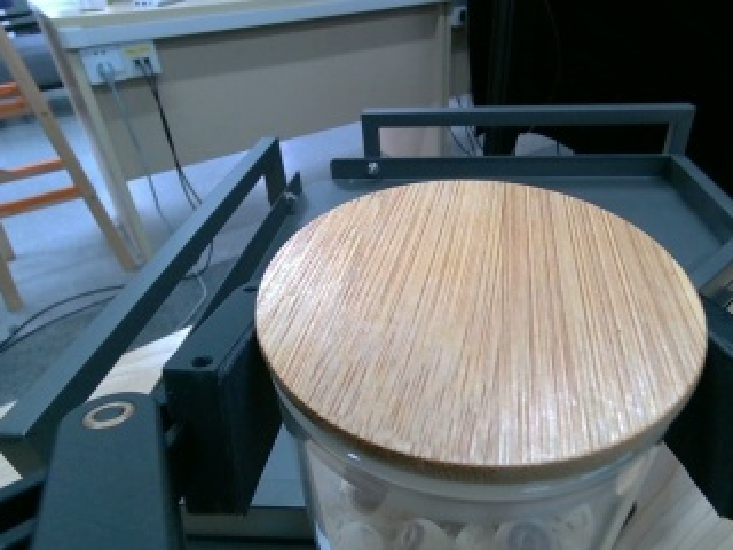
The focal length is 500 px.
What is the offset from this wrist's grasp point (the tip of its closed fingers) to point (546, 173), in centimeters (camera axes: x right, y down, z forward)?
(11.9, -8.7, 26.2)

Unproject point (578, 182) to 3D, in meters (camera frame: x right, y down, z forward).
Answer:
(0.162, -0.071, 0.366)

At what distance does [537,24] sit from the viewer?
1.34 m

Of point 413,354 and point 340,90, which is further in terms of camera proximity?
point 340,90

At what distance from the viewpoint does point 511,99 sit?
4.898ft

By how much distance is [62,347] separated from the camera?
140.2 cm

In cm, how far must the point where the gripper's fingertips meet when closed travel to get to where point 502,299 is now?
4.2

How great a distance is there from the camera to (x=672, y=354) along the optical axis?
6.0 cm

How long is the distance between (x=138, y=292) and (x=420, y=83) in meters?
1.69

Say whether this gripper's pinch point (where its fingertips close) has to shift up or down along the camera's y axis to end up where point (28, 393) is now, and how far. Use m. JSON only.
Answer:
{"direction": "down", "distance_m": 0.030}

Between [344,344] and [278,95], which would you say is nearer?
[344,344]

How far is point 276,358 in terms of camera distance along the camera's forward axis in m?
0.06

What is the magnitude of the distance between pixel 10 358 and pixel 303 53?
45.21 inches

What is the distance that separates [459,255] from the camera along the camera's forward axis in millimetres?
79

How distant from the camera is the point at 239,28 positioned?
137.4 cm

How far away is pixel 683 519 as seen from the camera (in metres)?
0.26

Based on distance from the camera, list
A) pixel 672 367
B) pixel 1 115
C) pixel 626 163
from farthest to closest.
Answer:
pixel 1 115 > pixel 626 163 > pixel 672 367

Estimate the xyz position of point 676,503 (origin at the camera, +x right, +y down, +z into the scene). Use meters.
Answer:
(0.178, 0.131, 0.267)

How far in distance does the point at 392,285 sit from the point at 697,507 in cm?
29.4

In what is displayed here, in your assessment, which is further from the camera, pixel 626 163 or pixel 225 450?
pixel 626 163

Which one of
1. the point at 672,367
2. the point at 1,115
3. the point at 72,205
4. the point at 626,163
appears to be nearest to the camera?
the point at 672,367

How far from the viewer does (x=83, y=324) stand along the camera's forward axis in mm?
1472

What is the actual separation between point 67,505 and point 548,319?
0.194ft

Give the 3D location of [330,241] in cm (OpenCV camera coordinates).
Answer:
(-0.6, -0.6, 8.5)

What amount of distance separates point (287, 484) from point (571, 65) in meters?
1.48

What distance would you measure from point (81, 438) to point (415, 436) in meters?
0.04

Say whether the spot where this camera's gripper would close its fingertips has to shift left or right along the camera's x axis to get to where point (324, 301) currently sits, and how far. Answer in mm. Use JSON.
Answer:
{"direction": "left", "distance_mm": 26}
